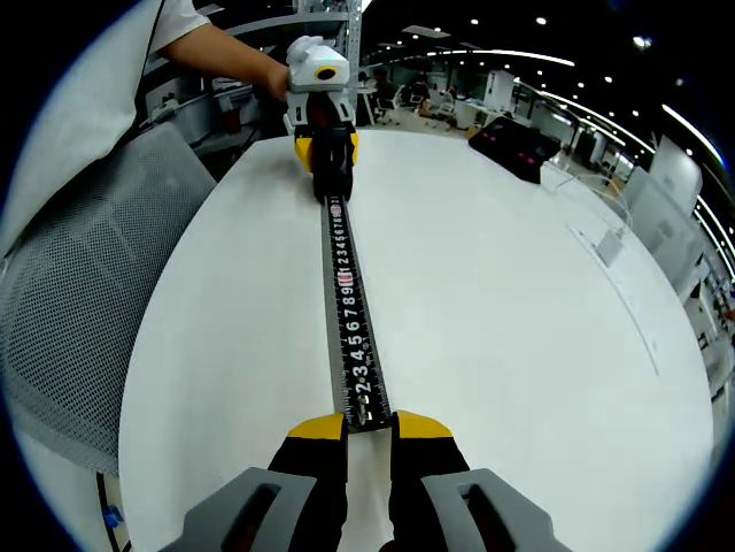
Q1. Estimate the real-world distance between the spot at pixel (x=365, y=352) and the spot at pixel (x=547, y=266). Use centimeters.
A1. It comes to 24.2 cm.

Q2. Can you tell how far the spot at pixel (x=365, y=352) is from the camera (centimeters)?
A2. About 13.6 cm from the camera.

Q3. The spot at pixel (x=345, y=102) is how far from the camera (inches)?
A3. Maybe 10.5 in.

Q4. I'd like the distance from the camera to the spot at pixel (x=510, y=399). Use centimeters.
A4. The spot at pixel (x=510, y=399) sits about 13.7 cm away.

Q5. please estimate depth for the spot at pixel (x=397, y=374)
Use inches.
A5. 5.8 in, roughly.

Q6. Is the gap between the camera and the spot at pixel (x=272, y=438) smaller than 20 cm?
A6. yep

